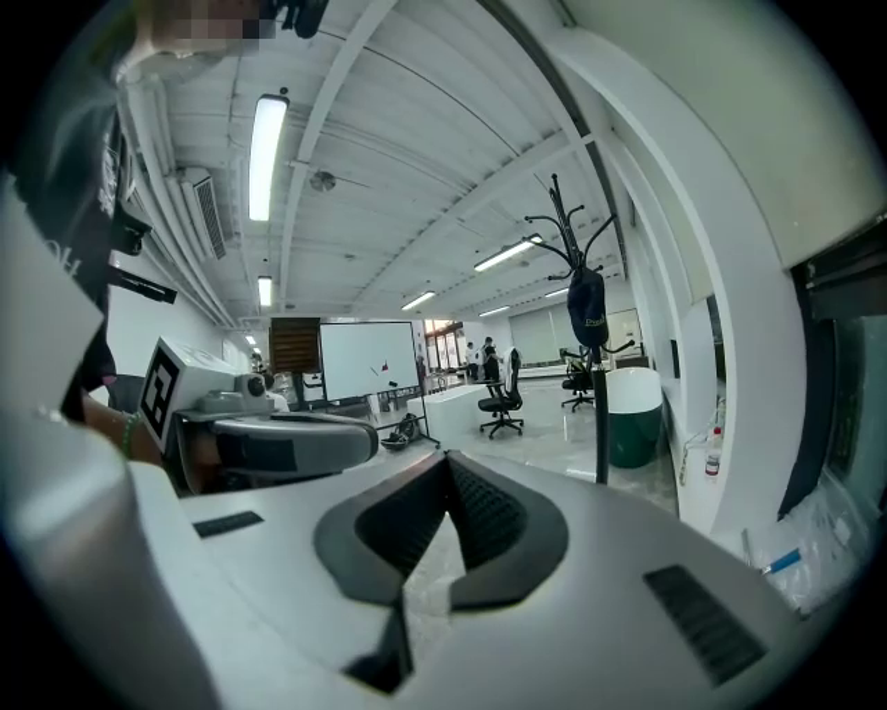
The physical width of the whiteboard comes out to 1.18 metres.
